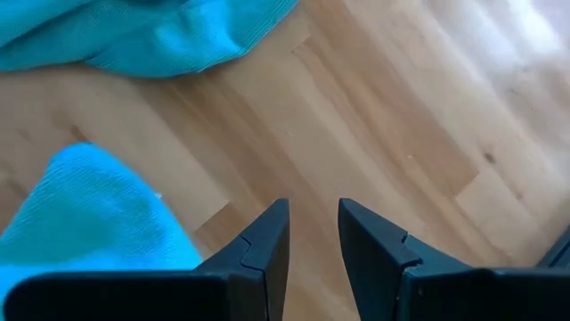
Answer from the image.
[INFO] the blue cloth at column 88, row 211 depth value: 166mm
